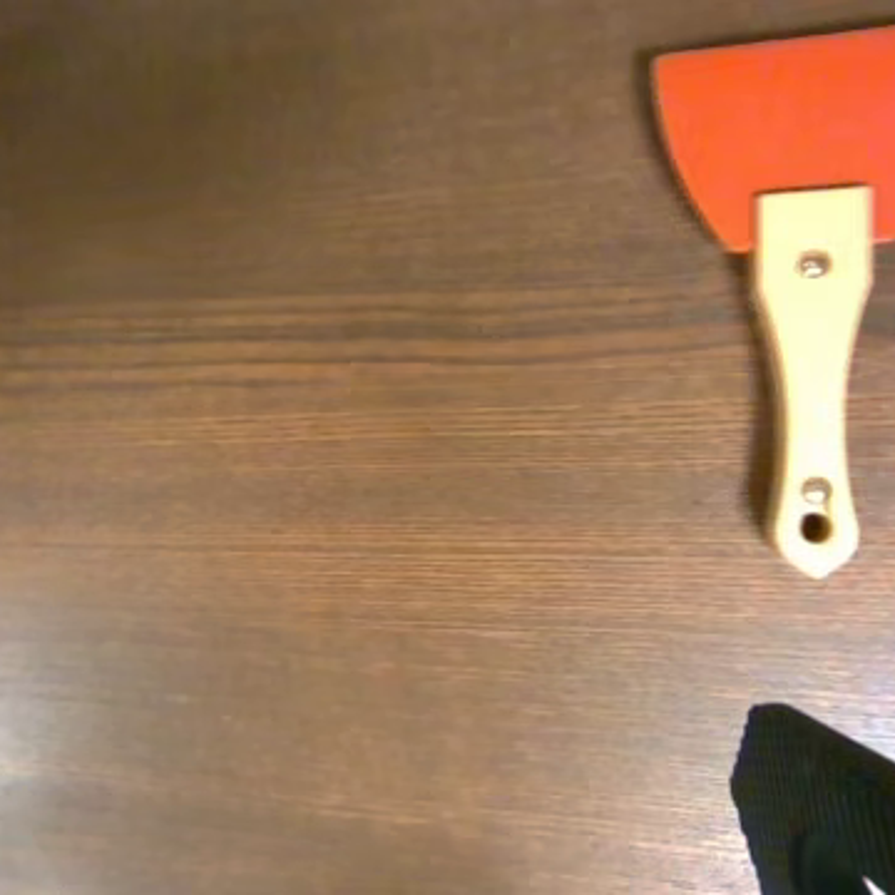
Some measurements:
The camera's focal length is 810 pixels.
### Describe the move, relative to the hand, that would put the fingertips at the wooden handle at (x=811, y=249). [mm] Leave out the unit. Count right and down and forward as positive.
156, -19, 202

